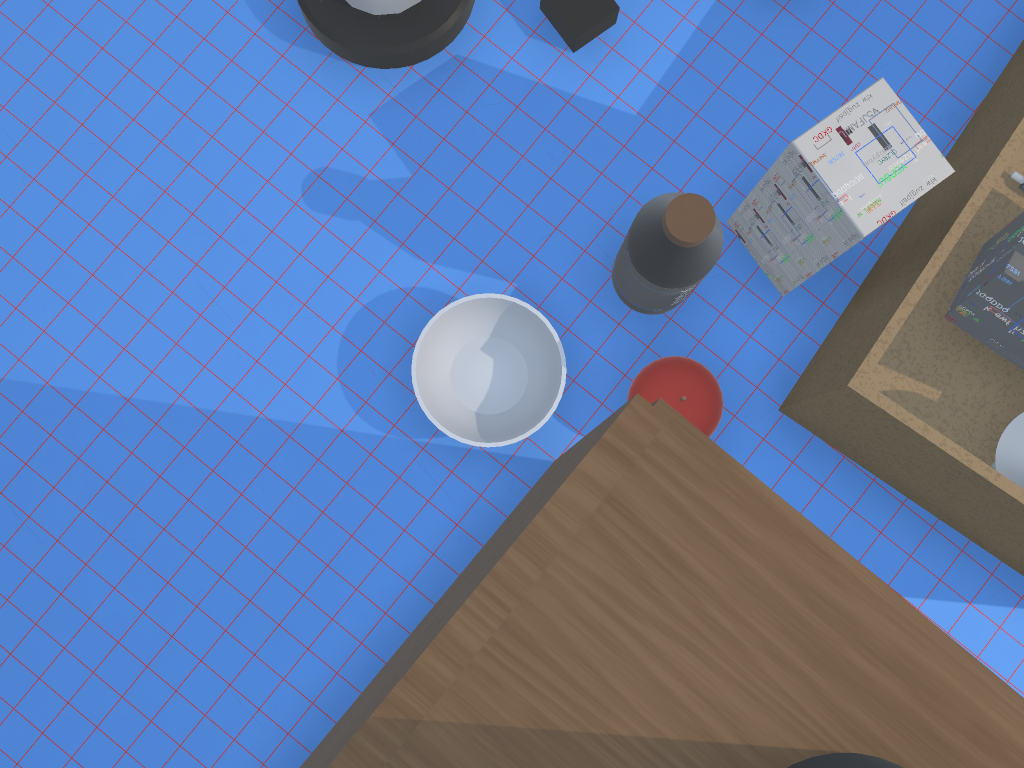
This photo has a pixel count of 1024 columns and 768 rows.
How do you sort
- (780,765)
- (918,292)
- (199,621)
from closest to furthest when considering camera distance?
(780,765) < (918,292) < (199,621)

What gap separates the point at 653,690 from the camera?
0.35 meters

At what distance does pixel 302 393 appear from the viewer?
859 mm

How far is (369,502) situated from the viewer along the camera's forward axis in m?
0.85

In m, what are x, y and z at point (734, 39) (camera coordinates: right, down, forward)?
(0.168, -0.260, 0.892)

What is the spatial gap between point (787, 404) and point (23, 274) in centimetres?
56.2

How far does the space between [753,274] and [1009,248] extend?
6.88 inches

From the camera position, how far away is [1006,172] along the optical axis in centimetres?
88.1

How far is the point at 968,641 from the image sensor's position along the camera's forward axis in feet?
2.78

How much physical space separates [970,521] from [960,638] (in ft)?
0.33

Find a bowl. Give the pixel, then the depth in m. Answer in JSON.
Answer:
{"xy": [488, 370], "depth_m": 0.858}

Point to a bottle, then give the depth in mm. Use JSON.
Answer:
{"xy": [667, 252], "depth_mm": 728}

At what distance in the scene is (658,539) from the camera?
1.168 ft

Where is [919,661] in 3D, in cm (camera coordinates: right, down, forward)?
(12.2, 8.3, 35.3)

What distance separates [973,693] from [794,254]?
0.48 m

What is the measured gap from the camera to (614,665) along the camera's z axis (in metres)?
0.35

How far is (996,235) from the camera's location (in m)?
0.85

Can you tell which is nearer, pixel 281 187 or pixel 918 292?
pixel 918 292

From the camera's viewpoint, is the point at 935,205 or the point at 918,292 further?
the point at 935,205
